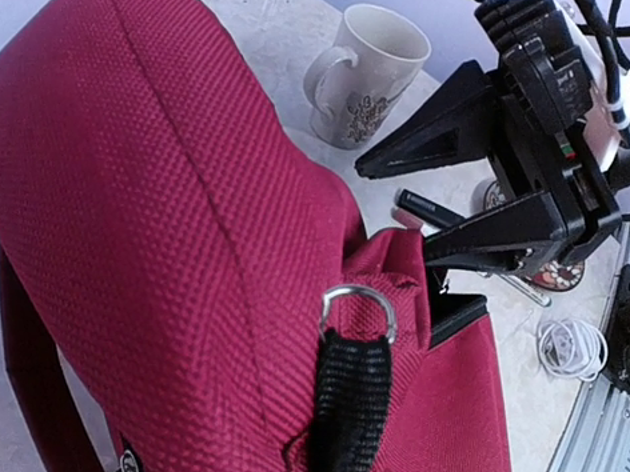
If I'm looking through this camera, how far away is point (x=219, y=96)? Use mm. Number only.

75

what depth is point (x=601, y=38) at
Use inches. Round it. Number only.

5

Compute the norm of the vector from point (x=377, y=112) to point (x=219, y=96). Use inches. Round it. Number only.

16

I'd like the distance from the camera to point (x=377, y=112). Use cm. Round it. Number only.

47

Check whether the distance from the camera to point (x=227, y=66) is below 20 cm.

Yes

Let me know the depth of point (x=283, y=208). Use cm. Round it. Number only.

7

